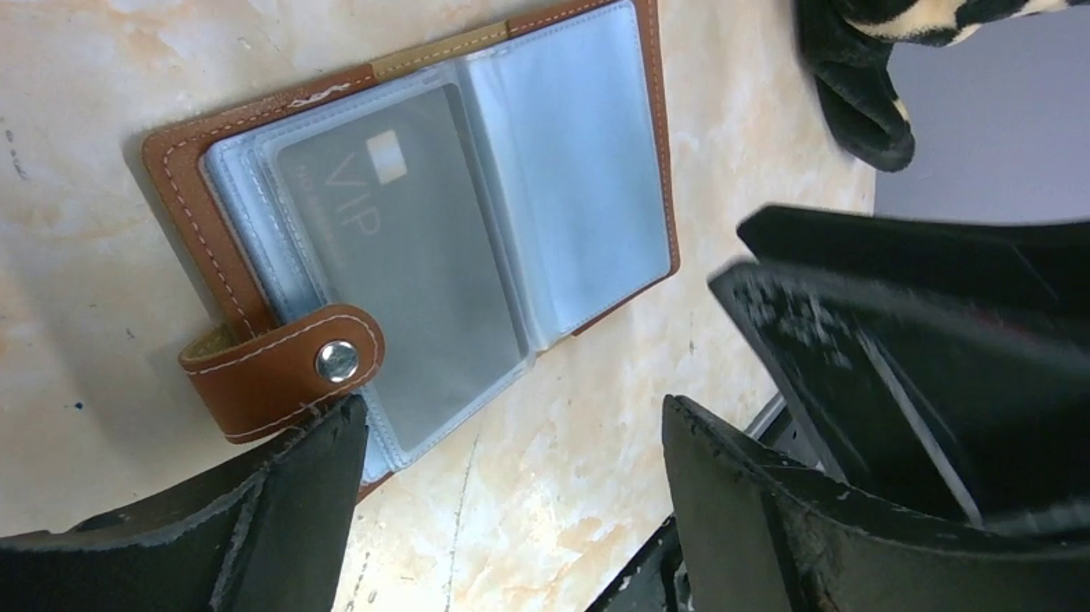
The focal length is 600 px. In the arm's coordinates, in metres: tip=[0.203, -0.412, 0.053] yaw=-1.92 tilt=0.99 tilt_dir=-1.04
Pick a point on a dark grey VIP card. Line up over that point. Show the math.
Dark grey VIP card: at (378, 180)
Spot straight below the gripper: (442, 388)
Offset right in the picture ~ -0.021 m
Offset up in the picture ~ 0.055 m
Picture right, in the arm's axes = (cos(yaw), sin(yaw)) = (cos(-1.92), sin(-1.92)) = (-0.342, -0.940)
Picture up, in the arm's axes = (-sin(yaw), cos(yaw)) = (0.940, -0.342)
Move = offset right * picture right + offset up * picture up = -0.021 * (-0.342, -0.940) + 0.055 * (0.940, -0.342) = (0.059, 0.001) m
Target = tip + move = (0.203, -0.412) + (0.059, 0.001) = (0.262, -0.411) m
Length of the move = sqrt(0.059**2 + 0.001**2) = 0.059 m
Lined up before moving (within 0.02 m)? 0.059 >= 0.02, so no
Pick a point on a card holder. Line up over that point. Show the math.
Card holder: at (443, 204)
Spot straight below the gripper: (442, 388)
Offset right in the picture ~ -0.001 m
Offset up in the picture ~ 0.051 m
Picture right, in the arm's axes = (cos(yaw), sin(yaw)) = (cos(-1.92), sin(-1.92)) = (-0.342, -0.940)
Picture up, in the arm's axes = (-sin(yaw), cos(yaw)) = (0.940, -0.342)
Move = offset right * picture right + offset up * picture up = -0.001 * (-0.342, -0.940) + 0.051 * (0.940, -0.342) = (0.048, -0.017) m
Target = tip + move = (0.203, -0.412) + (0.048, -0.017) = (0.251, -0.429) m
Length of the move = sqrt(0.048**2 + (-0.017)**2) = 0.051 m
Lined up before moving (within 0.02 m)? 0.051 >= 0.02, so no
